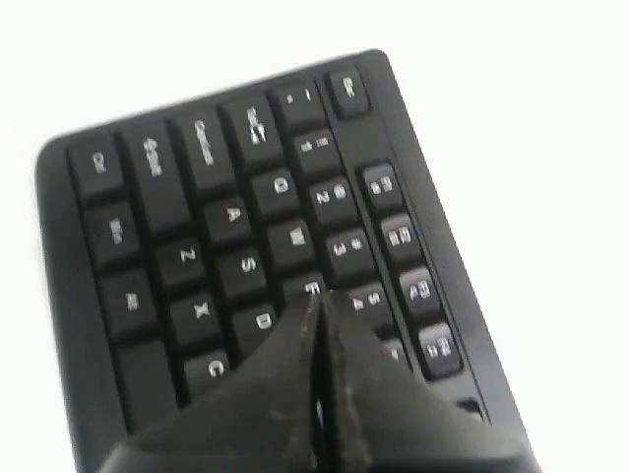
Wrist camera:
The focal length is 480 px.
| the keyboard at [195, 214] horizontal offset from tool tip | 4.2 centimeters left. |
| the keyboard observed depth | 17.0 centimeters. |
